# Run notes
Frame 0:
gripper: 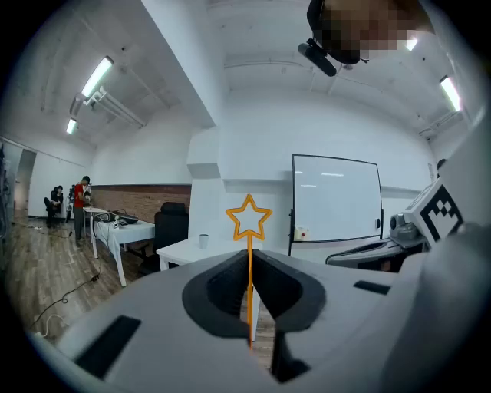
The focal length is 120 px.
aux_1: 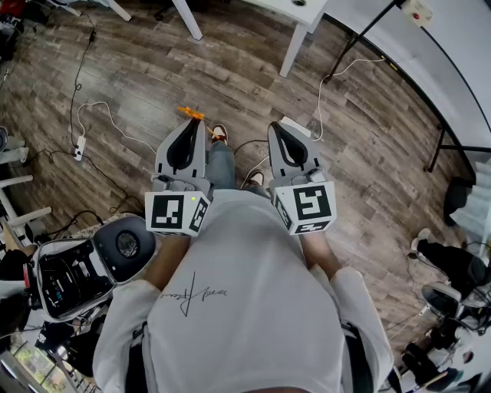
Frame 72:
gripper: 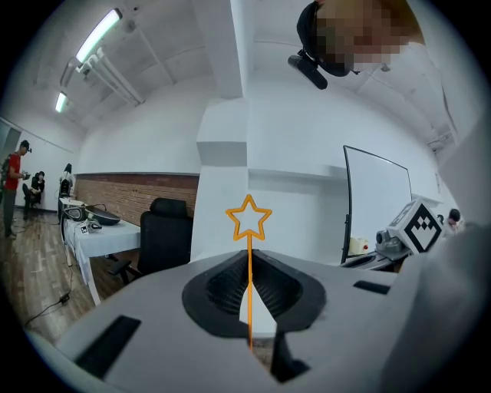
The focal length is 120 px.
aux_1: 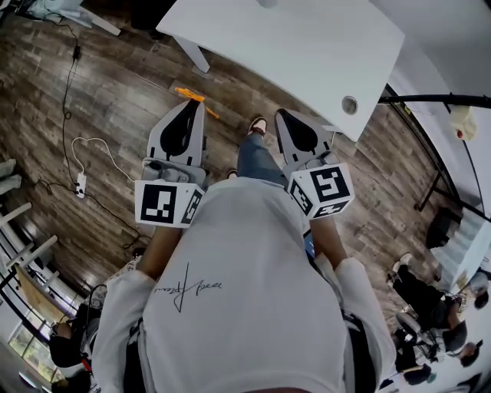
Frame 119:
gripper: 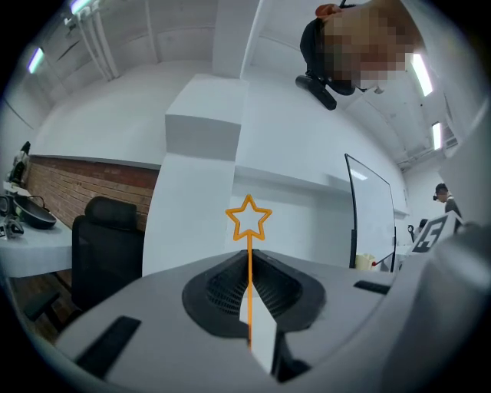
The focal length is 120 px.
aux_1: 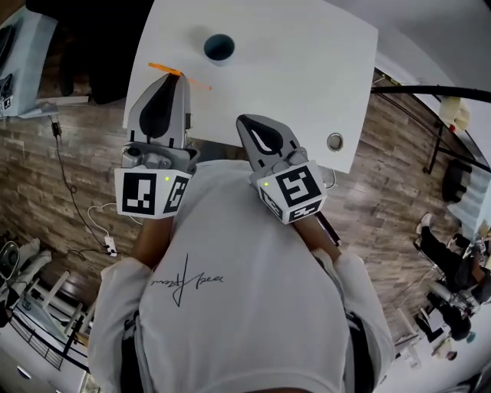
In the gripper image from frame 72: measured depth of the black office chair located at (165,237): 0.85 m
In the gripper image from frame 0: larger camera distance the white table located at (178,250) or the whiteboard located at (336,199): The whiteboard
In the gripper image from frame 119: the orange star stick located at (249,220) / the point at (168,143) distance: 0.66 m
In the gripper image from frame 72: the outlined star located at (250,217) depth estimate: 1.02 m
